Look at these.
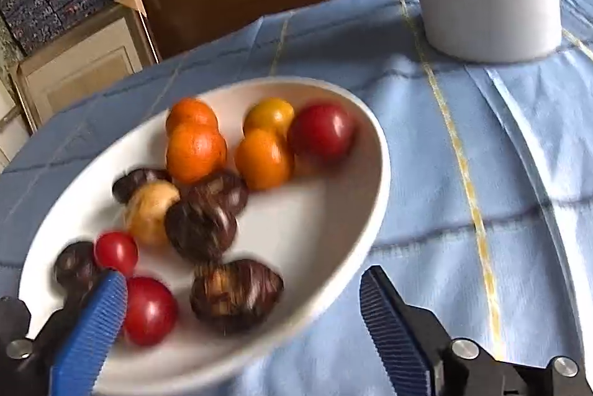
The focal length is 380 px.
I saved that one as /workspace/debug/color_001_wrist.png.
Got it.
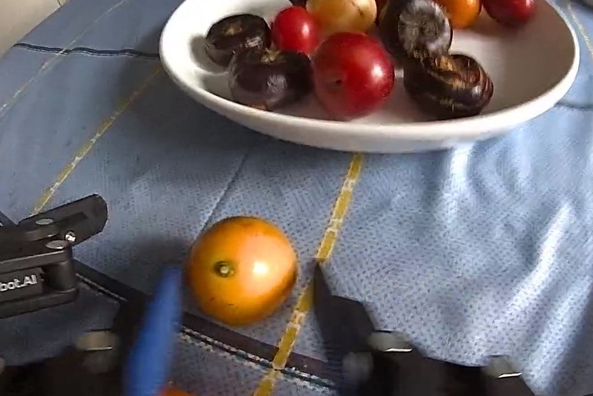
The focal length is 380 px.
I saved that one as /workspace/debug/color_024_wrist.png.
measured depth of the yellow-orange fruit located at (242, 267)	4.3 in
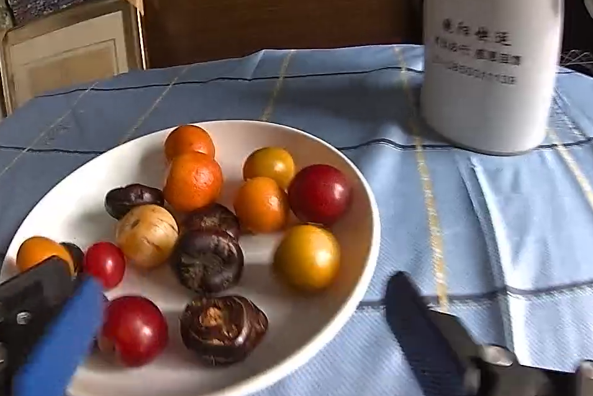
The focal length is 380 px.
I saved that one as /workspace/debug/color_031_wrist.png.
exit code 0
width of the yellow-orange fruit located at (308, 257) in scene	1.4 in
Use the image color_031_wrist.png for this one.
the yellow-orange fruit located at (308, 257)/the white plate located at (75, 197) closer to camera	the yellow-orange fruit
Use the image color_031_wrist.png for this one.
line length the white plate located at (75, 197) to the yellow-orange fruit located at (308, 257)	8.3 in
